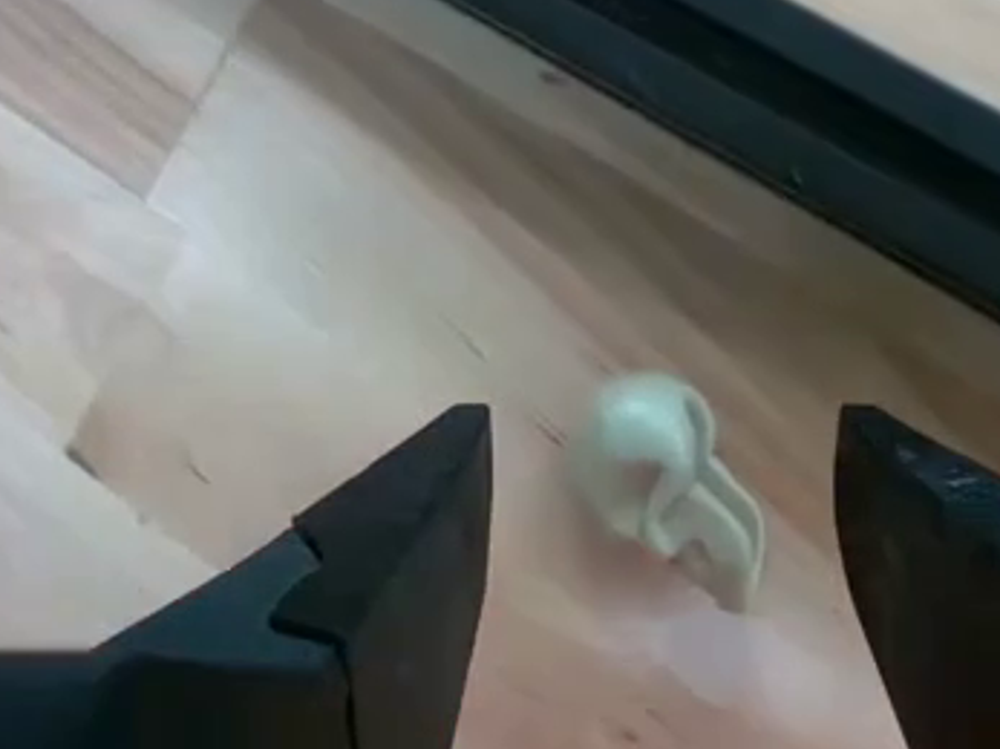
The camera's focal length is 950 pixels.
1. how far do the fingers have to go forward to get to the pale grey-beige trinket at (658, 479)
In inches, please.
0.5 in
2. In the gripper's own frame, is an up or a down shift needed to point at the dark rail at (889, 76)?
Up
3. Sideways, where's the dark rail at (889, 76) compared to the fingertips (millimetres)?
Right: 24 mm
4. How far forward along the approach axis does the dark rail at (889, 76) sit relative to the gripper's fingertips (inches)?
0.7 in
